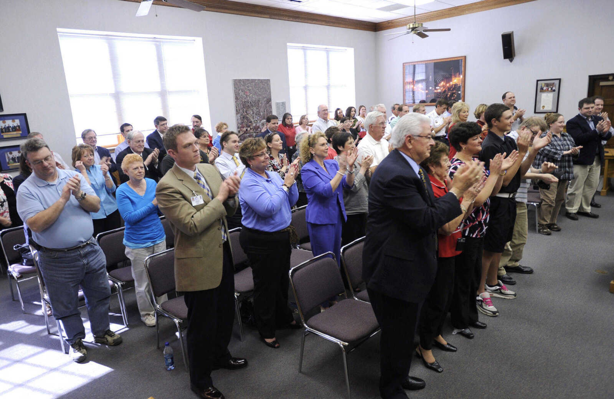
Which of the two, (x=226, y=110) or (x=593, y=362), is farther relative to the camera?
(x=226, y=110)

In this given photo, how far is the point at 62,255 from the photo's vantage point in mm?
2775

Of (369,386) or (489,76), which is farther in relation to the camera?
(489,76)

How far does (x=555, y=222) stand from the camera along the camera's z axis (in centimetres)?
536

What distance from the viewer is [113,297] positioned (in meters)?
4.02

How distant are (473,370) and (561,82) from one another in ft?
26.4

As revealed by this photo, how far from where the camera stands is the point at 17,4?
530 cm

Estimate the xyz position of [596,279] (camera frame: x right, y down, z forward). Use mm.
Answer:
(2858, 789, 3838)

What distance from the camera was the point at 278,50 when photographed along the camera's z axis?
8844mm

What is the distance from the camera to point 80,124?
6410 millimetres

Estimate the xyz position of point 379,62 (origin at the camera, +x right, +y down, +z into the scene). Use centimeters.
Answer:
(212, -403, 1143)

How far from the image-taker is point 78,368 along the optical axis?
9.37 feet

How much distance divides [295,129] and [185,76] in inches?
99.2

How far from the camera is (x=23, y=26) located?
5.39 metres

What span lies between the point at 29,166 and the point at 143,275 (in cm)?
119

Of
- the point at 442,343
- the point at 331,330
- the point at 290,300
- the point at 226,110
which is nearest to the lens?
the point at 331,330

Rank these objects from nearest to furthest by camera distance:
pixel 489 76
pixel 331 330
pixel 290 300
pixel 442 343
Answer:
pixel 331 330
pixel 442 343
pixel 290 300
pixel 489 76

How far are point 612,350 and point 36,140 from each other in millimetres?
4261

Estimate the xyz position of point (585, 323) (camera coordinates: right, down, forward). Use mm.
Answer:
(2221, 992, 3096)

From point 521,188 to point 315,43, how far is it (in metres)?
7.24

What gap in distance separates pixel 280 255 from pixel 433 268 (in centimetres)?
115

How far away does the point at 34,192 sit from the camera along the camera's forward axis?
2623mm

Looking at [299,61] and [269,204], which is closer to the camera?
[269,204]
